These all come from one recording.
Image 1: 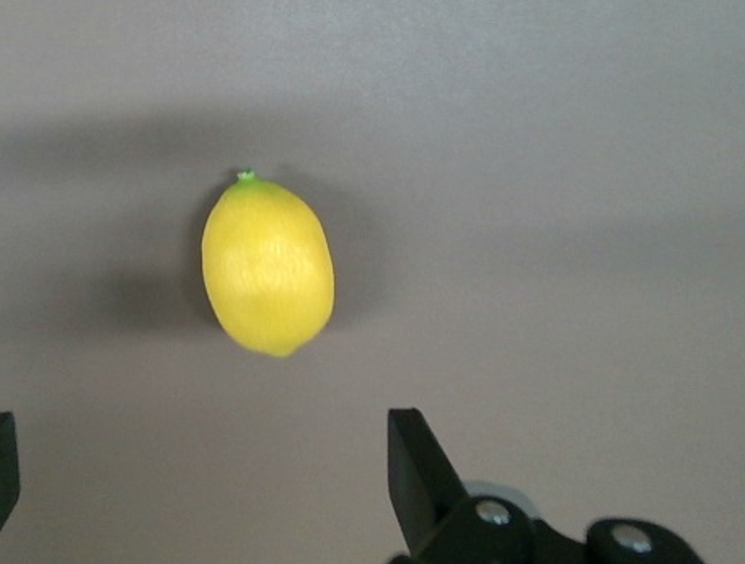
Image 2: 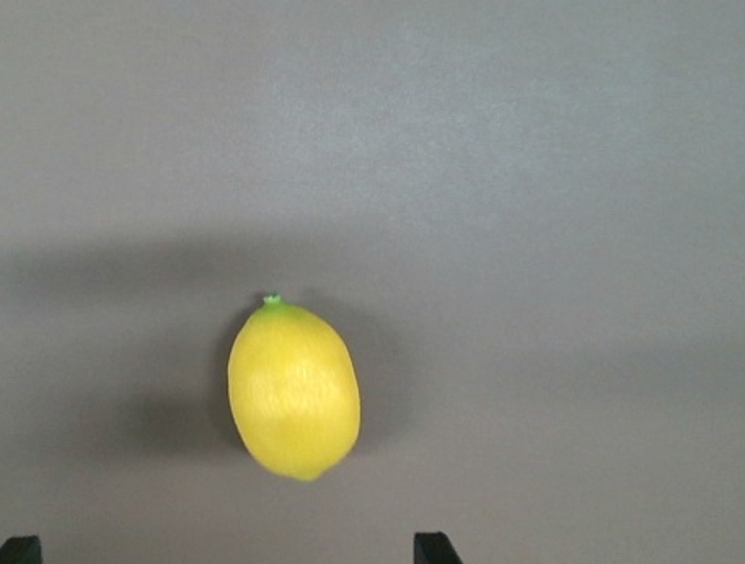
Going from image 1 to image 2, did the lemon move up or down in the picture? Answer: down
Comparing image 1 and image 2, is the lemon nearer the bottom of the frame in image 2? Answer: yes
